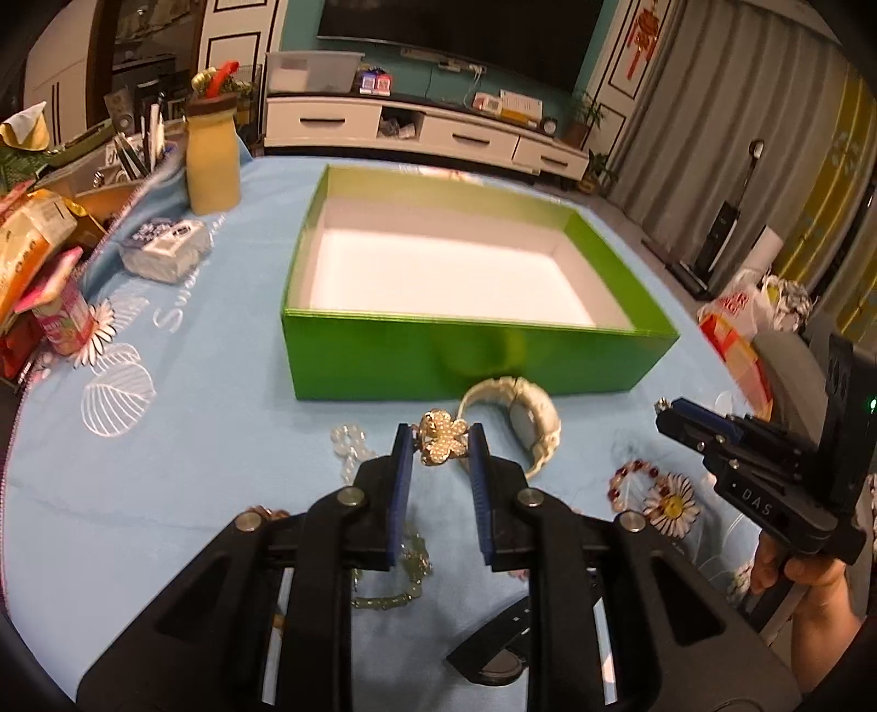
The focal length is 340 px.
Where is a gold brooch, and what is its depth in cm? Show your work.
Pixel: (439, 434)
Endpoints: (441, 409), (441, 464)
Apparent size = 464 − 409 = 55 px
True size ≈ 2.0 cm
Distance = focal length × true size ÷ apparent size = 340 × 2.0 ÷ 55 = 12.4 cm
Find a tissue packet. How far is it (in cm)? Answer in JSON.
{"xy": [163, 251], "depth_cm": 20.6}
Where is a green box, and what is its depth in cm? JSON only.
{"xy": [427, 243], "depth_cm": 34.1}
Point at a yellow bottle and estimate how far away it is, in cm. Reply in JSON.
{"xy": [211, 154], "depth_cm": 26.1}
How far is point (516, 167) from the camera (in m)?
1.88
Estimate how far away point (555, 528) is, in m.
0.06
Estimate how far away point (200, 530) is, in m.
0.12
